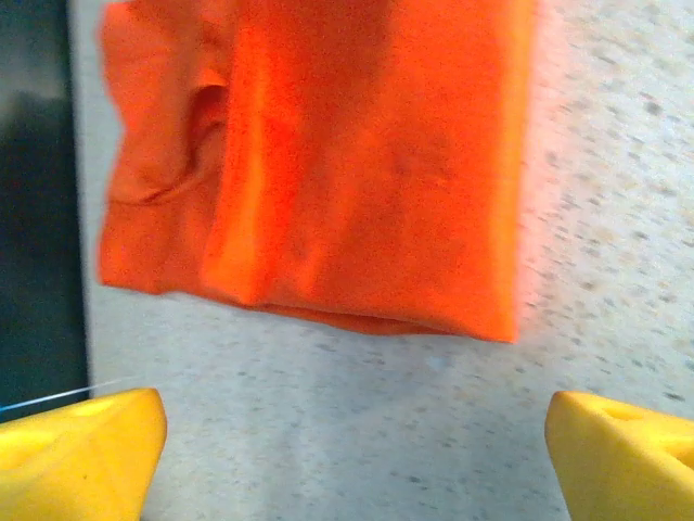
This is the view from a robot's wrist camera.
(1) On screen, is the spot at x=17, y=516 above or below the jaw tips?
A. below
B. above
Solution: A
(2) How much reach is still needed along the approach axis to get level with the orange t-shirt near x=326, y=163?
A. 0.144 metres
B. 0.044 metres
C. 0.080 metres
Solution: A
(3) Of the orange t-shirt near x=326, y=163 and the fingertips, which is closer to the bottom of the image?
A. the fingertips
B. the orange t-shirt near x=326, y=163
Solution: A
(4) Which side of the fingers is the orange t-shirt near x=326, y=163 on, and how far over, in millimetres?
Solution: 14 millimetres left.
